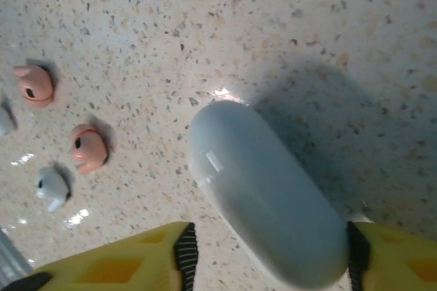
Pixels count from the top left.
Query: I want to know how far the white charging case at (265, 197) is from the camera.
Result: 8.2 cm
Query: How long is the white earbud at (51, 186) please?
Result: 2.4 cm
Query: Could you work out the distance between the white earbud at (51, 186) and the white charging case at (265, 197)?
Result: 16.5 cm
